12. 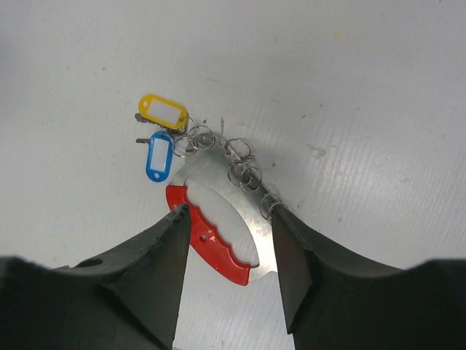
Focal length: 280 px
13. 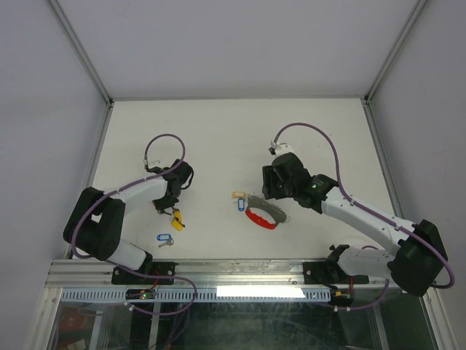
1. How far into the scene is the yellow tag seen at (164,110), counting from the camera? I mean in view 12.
Somewhere near 26 centimetres.
